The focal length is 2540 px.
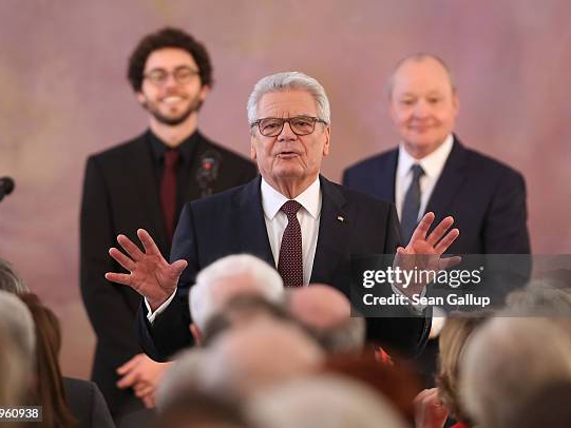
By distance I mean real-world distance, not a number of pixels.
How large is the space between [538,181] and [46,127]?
2.81 meters

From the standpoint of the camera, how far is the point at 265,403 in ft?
11.1

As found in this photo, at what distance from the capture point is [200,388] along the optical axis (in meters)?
3.61

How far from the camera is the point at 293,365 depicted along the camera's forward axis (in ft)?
11.9

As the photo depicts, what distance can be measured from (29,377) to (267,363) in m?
1.21

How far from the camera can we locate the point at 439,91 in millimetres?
11100

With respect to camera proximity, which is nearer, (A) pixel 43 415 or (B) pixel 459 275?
(A) pixel 43 415

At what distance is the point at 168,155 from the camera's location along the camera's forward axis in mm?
11298

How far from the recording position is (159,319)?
21.5 feet

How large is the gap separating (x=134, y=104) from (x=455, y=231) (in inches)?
334

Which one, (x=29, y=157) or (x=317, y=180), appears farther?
(x=29, y=157)

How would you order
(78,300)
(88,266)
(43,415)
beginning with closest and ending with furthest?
(43,415)
(88,266)
(78,300)

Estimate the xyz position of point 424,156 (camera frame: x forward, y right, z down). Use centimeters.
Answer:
(1084, 59, -25)

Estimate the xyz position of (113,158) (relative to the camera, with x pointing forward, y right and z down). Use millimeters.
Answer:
(11385, -771, -248)

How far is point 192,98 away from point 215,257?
491cm

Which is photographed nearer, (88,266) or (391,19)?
(88,266)

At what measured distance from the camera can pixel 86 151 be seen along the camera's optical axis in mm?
14417

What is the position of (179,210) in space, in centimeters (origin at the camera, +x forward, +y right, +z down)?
(1092, -45, -2)

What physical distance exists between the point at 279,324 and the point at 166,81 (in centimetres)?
784

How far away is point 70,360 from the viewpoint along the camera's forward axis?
46.8 ft

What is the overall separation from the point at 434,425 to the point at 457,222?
13.5 feet

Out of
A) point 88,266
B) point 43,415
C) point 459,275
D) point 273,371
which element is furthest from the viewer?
point 88,266

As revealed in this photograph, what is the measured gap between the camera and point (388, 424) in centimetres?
343
